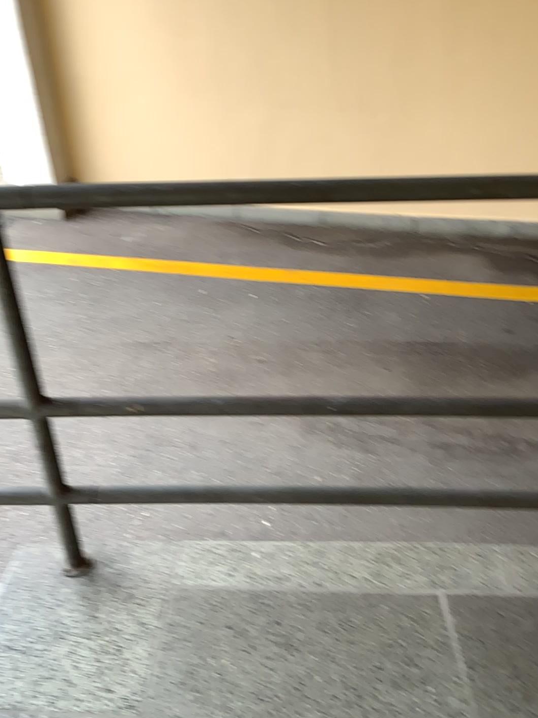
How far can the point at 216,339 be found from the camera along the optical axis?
14.6 feet

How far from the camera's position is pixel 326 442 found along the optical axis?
3690mm

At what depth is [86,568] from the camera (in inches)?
75.5

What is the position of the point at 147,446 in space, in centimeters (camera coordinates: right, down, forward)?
(-55, 39, 366)

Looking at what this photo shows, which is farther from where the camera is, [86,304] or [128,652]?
[86,304]

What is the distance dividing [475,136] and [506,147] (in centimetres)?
20

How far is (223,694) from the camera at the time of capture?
162 cm

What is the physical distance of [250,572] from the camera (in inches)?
74.5

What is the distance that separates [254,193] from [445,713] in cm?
105

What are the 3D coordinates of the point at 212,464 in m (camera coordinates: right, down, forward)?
(-0.25, 0.46, 3.53)

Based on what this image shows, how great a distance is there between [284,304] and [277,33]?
66.4 inches

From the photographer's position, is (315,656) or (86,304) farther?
(86,304)

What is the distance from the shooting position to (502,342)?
434cm

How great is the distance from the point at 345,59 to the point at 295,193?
3876 millimetres

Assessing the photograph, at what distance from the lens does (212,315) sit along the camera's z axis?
4741 millimetres

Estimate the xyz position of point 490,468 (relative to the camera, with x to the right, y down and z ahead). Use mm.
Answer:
(943, 466, 3412)

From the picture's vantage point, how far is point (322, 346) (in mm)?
4352

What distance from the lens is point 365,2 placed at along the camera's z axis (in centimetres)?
472

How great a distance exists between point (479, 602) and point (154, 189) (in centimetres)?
112

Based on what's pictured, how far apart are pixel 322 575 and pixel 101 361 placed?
2602mm
